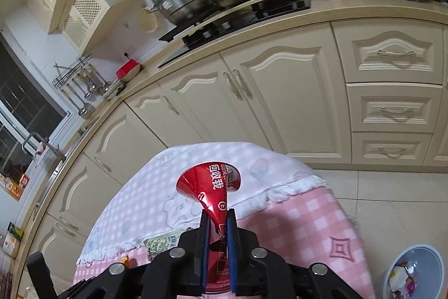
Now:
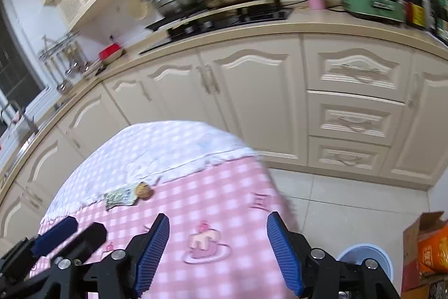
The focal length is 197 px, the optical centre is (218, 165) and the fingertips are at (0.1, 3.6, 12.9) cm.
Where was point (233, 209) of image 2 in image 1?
[310, 261]
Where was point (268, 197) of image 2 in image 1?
[349, 241]
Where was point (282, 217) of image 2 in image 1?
[365, 264]
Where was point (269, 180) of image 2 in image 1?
[345, 217]
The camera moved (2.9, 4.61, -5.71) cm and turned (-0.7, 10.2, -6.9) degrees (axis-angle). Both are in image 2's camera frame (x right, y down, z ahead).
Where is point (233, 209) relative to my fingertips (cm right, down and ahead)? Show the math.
Match in image 1: (310, 261)
Lens distortion: too large to triangulate
Depth by eye ≈ 22.8 cm
Right of the camera = (x - centre x) × depth / focal length = (233 - 218) × 22.8 / 197 = 1.7 cm
Down from the camera = (y - centre y) × depth / focal length = (209 - 165) × 22.8 / 197 = 5.1 cm
From the fingertips = (right, down, depth) - fingertips = (1.7, 5.1, 22.8) - (0.1, 3.6, 12.9) = (1.6, 1.5, 9.9) cm
Is that point where the fingertips would close? no
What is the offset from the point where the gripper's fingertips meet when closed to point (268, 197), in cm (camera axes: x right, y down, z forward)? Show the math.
Match in image 1: (349, 241)
Lens distortion: too large to triangulate
Depth by eye ≈ 22.4 cm
Right of the camera ≈ 5.9 cm
Down from the camera ≈ 3.7 cm
From the fingertips = (right, down, depth) - fingertips = (5.9, 3.7, 22.4) - (0.1, 3.6, 12.9) = (5.8, 0.1, 9.5) cm
Is that point where the fingertips would close? no
